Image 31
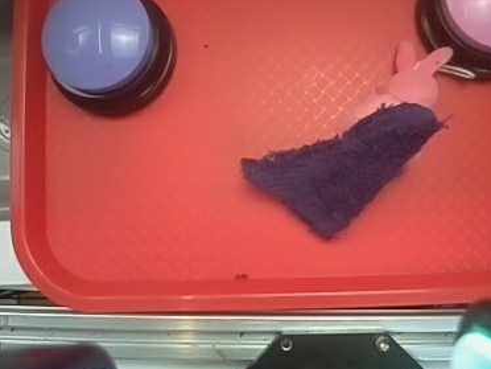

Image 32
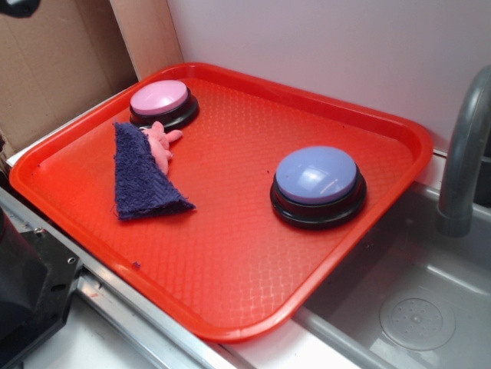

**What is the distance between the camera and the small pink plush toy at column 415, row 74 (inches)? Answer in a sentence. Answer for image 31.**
Its depth is about 11.2in.

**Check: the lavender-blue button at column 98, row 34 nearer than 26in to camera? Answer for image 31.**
yep

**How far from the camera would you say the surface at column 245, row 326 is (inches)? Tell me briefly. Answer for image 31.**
Close to 11.5in.

